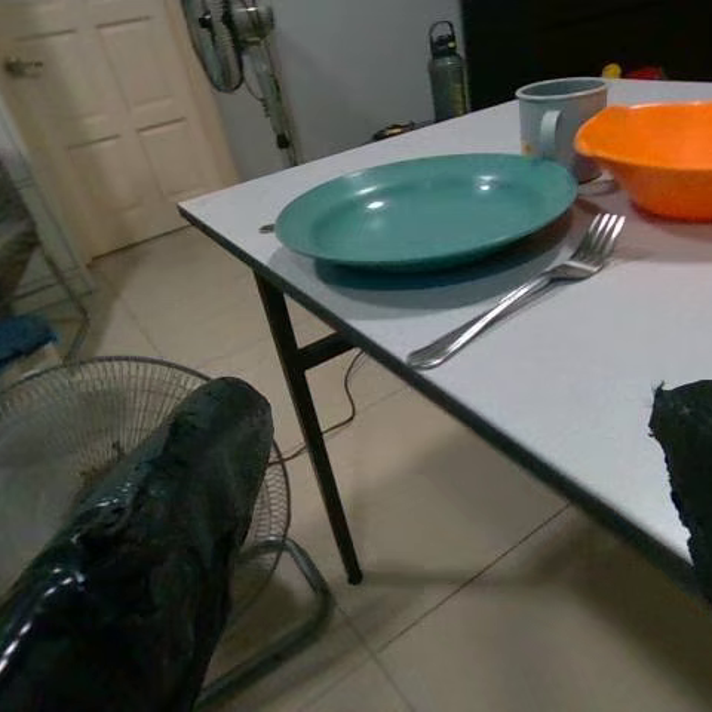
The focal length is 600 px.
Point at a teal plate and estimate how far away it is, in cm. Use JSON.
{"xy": [426, 214], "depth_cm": 50.4}
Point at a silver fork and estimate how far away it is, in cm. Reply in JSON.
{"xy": [597, 245], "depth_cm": 41.5}
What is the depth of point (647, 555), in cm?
22.5
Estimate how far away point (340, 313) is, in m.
0.395
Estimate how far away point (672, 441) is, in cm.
9.3
